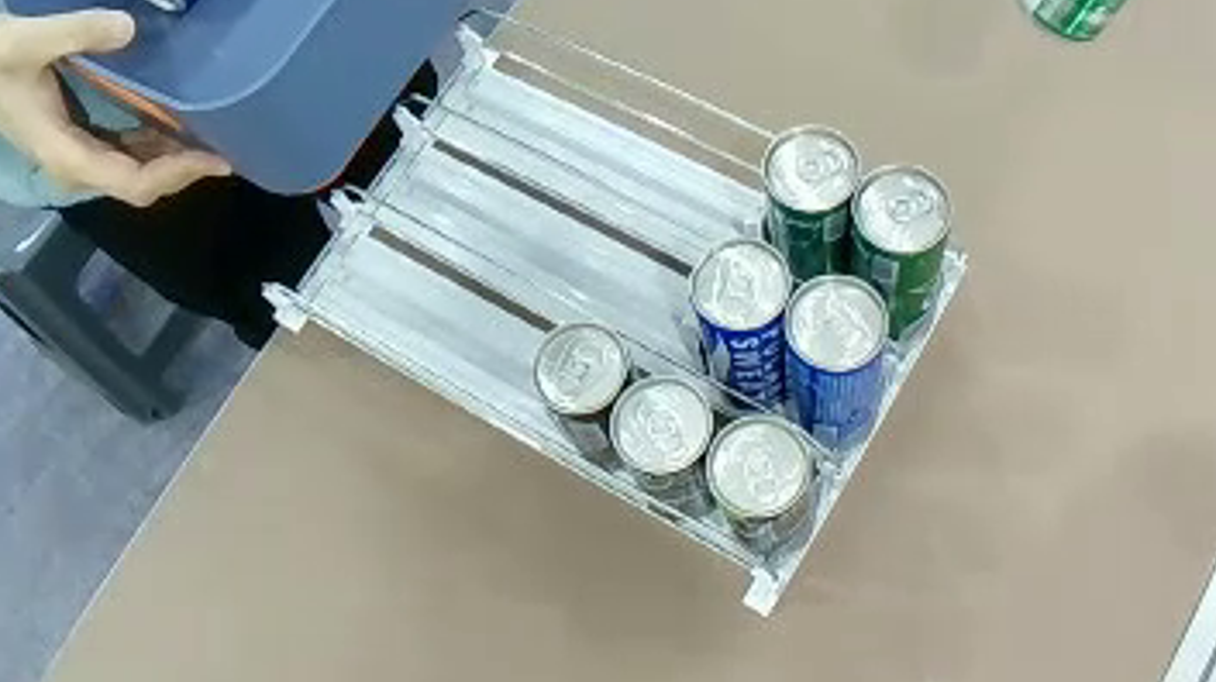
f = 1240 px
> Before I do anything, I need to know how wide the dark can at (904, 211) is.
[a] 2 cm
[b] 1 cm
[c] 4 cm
[c] 4 cm
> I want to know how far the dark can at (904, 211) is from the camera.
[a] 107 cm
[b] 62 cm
[b] 62 cm
